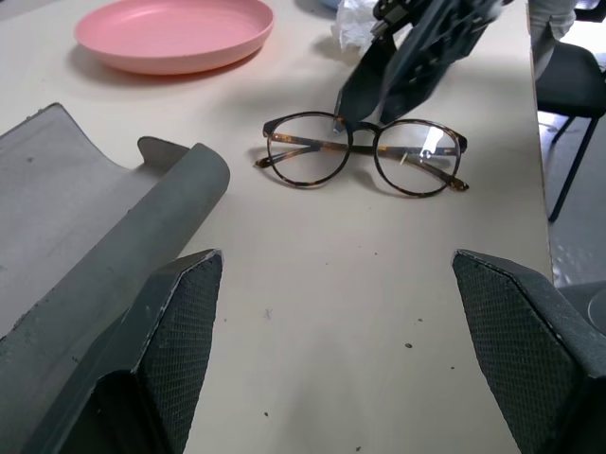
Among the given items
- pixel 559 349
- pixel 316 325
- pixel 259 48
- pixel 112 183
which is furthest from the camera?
pixel 259 48

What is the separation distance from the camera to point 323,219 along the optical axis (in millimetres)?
206

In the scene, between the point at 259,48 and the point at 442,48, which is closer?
the point at 442,48

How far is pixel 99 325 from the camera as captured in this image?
5.79 inches

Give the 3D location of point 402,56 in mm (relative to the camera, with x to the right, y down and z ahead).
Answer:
(48, -84, 181)

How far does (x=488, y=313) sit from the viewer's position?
3.32 inches

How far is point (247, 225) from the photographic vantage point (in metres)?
0.204

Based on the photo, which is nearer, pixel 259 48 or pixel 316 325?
pixel 316 325

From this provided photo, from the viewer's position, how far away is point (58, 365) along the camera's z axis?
0.133m

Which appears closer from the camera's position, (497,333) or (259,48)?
(497,333)

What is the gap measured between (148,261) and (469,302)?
0.132 meters

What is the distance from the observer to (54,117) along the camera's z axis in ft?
0.700

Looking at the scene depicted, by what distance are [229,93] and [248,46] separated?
6.4 centimetres

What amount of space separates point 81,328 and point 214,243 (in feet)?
0.238

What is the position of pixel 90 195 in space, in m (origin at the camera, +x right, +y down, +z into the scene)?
(-0.126, -0.020, 0.221)

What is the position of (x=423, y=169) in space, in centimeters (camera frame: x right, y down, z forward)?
(7.6, -3.7, 23.5)

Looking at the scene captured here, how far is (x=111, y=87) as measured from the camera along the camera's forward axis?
32.1cm

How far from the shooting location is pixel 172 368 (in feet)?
0.221

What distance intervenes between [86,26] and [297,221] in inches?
13.08

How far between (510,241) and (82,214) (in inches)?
9.23

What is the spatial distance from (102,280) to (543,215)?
8.84 inches

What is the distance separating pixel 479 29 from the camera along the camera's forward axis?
0.193 metres

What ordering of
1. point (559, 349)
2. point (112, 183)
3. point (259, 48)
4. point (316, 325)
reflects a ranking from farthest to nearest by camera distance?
point (259, 48) → point (112, 183) → point (316, 325) → point (559, 349)
